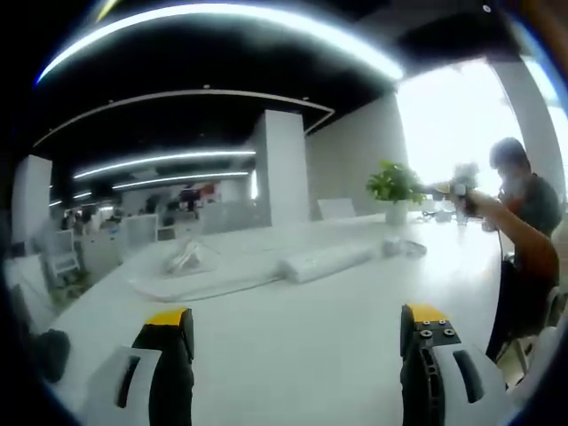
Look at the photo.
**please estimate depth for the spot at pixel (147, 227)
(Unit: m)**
1.419 m

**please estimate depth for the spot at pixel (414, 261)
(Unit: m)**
0.330 m

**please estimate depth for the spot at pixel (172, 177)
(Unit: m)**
3.610 m

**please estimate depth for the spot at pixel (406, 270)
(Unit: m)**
0.295 m

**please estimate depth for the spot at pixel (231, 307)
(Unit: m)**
0.228 m

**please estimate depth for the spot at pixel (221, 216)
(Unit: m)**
1.295 m

